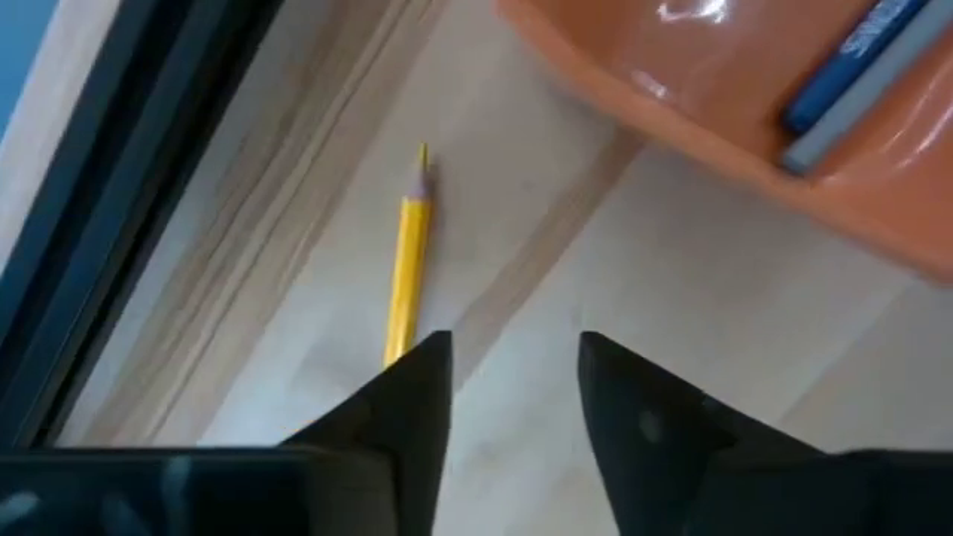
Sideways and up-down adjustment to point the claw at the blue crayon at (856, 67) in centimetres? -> 8.2 centimetres to the right, 6.3 centimetres up
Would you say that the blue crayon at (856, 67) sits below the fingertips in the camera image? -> no
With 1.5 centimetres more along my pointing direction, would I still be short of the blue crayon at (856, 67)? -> yes
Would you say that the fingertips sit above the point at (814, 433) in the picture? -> yes
